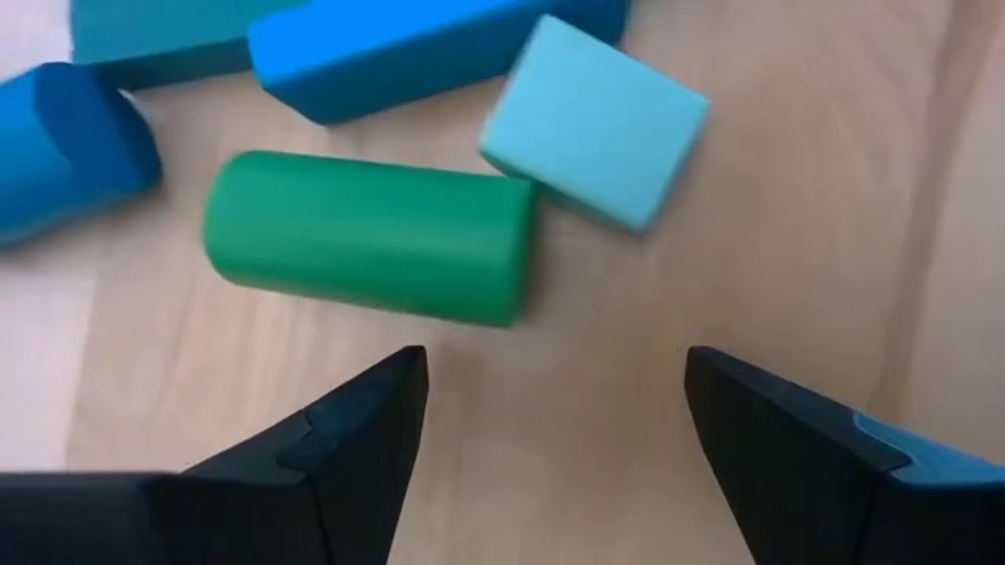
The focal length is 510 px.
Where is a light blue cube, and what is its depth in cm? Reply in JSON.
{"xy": [595, 120], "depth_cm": 9.7}
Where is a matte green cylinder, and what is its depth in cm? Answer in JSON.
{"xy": [369, 236], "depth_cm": 9.3}
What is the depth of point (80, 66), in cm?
11.5
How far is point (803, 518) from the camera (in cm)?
7.0
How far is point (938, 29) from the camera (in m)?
0.105
